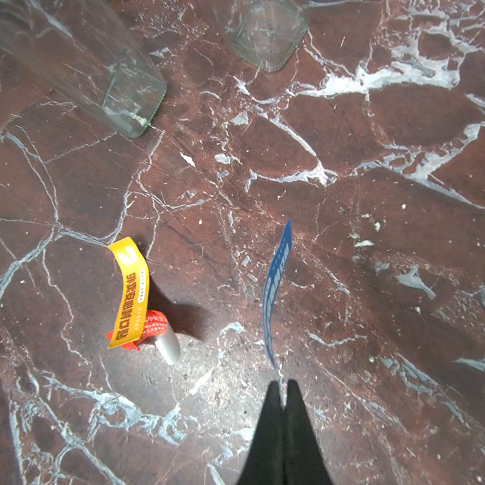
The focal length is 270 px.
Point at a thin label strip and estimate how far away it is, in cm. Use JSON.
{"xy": [130, 320], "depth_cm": 18.0}
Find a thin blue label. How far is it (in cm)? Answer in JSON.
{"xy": [286, 243], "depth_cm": 19.1}
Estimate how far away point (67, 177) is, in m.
0.223
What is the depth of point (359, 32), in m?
0.207
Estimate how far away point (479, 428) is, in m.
0.163
